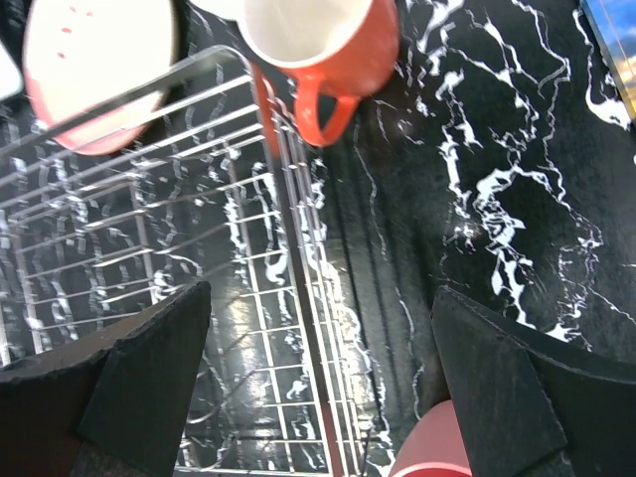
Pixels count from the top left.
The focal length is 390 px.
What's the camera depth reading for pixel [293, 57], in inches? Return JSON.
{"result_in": 8.8}
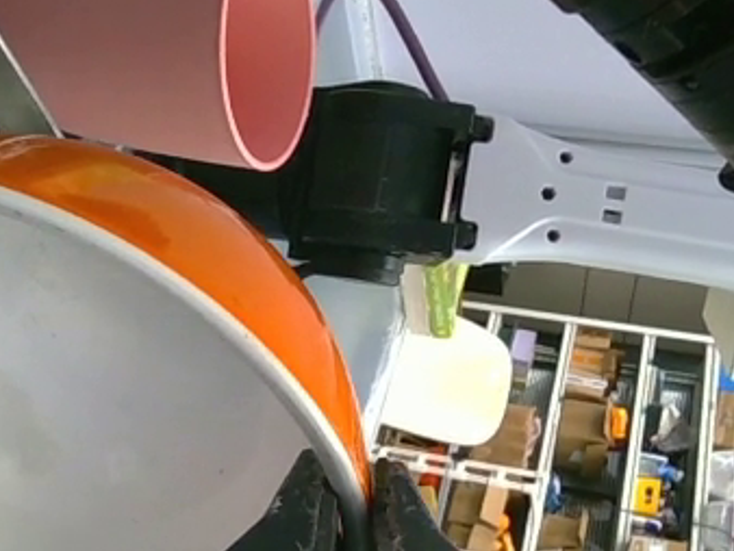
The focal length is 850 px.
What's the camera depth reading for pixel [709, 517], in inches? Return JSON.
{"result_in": 141.4}
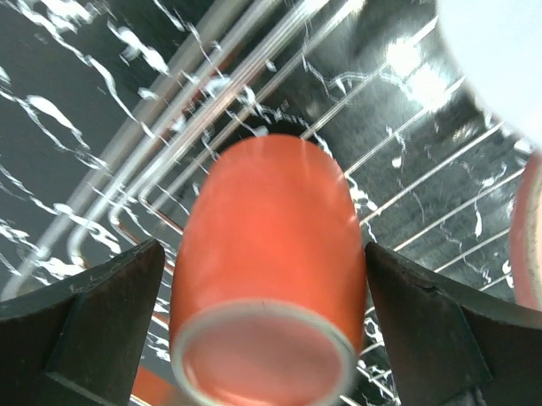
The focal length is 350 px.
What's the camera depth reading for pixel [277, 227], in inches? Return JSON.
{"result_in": 4.3}
